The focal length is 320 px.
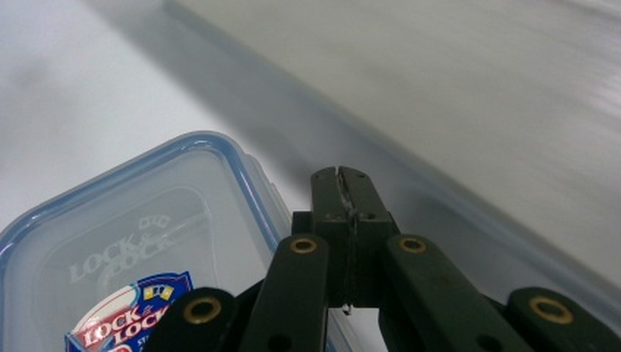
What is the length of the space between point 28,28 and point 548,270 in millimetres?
387

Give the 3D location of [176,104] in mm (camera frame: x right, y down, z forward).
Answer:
(-82, -44, 196)

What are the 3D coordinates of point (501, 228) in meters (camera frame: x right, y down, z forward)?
(0.076, 0.021, 0.125)

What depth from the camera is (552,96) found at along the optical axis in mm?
143

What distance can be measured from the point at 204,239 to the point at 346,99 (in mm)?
95

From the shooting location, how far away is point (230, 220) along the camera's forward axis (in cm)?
14.7

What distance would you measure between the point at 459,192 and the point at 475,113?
1.58 inches

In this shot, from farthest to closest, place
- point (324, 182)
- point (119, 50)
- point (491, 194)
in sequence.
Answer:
point (119, 50) > point (491, 194) > point (324, 182)

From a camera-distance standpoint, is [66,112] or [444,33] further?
[66,112]

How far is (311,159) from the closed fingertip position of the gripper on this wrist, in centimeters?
5.3

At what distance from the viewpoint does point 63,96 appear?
0.215m

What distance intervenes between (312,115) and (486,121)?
0.281 feet

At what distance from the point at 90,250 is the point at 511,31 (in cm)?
23.8

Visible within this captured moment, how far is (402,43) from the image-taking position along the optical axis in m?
0.173

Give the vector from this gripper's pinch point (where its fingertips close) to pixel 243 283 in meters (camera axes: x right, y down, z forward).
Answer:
(-0.035, 0.035, 0.011)

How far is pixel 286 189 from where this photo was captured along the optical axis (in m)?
0.155

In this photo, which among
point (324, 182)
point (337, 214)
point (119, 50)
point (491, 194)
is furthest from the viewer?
point (119, 50)

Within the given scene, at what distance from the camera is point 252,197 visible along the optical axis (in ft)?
0.501

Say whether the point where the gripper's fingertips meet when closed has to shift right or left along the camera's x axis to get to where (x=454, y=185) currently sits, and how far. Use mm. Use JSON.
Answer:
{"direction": "right", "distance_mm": 51}

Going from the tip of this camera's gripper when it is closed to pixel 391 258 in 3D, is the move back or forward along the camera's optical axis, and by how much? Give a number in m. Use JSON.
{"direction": "back", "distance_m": 0.044}

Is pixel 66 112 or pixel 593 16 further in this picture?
pixel 66 112

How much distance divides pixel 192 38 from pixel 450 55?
17.1cm

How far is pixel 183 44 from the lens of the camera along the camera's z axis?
223 millimetres

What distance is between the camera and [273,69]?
0.183 meters

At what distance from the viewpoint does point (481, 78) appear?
15.4cm

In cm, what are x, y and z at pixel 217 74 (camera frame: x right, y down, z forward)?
(-5.9, -6.5, 20.4)
